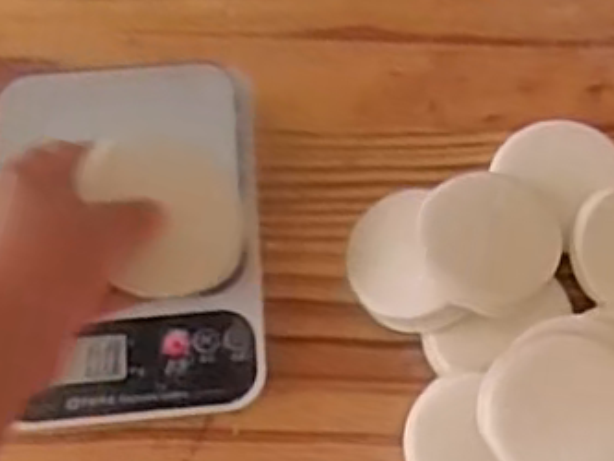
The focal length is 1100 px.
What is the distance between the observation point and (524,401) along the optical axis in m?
0.493

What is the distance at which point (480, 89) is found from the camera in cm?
60.1

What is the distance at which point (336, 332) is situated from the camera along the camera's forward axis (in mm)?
570

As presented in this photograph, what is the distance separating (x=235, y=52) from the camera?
0.624 metres

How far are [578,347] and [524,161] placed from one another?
0.357 feet

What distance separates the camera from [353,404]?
1.836ft

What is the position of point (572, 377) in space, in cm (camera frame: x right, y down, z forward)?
(12.2, 6.7, 49.1)

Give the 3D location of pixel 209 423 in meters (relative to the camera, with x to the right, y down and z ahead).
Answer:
(-0.049, 0.098, 0.565)

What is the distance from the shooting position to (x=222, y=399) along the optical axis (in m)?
0.551

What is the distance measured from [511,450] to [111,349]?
0.207m

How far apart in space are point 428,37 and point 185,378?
229 millimetres

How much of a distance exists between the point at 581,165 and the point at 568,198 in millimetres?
19

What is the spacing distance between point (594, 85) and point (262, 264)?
0.674 ft

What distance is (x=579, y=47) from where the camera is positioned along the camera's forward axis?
60.0 cm

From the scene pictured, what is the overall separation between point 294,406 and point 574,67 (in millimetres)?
239

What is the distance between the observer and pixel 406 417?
55.0 centimetres

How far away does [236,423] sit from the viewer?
565 millimetres

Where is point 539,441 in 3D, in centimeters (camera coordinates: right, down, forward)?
(10.6, 9.7, 48.9)
